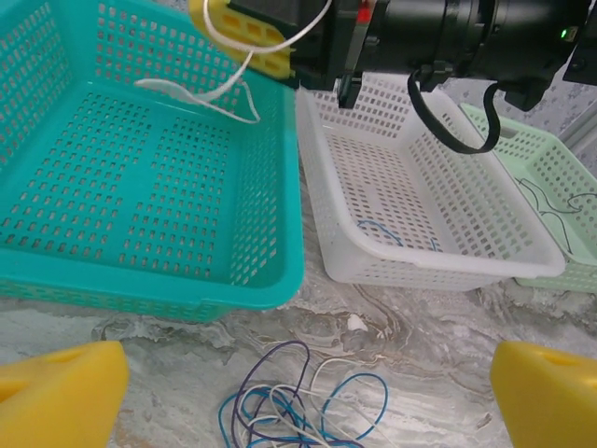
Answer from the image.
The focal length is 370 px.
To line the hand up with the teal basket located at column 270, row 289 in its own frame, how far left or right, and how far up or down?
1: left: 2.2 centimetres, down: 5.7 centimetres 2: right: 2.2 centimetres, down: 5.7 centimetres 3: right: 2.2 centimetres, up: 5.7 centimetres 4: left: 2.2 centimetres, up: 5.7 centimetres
1
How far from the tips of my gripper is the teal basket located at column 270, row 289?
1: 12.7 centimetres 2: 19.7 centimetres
1
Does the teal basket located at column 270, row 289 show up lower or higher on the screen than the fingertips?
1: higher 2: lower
1
